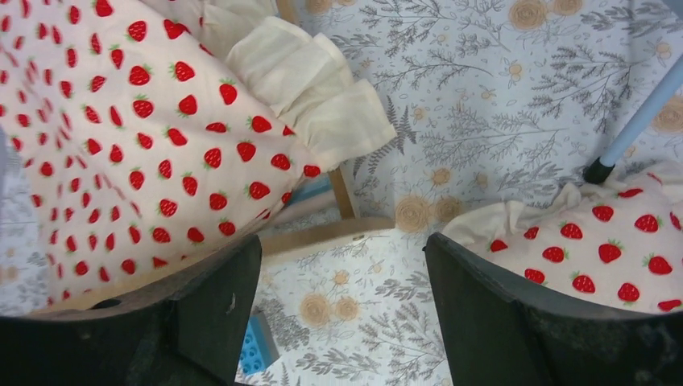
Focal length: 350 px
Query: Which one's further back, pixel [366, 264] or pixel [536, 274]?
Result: pixel [366, 264]
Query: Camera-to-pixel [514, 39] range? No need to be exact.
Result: 16 inches
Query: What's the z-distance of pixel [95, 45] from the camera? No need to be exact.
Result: 12 inches
